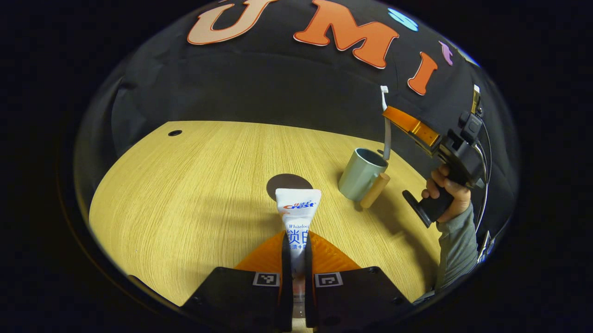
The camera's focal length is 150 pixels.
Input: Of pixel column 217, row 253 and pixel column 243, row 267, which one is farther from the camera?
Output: Pixel column 217, row 253.
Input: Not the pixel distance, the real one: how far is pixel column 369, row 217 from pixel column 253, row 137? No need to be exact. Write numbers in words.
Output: Eighteen inches.
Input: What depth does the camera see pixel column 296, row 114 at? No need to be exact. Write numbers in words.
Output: Twenty-four inches.
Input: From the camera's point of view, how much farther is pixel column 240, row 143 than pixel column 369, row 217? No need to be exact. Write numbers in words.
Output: Six inches.
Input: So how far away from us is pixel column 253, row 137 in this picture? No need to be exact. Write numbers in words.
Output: Nineteen inches.
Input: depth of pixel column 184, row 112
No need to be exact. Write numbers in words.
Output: Twenty inches.
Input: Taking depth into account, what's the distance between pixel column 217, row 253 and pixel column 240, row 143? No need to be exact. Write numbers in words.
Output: Fourteen inches.
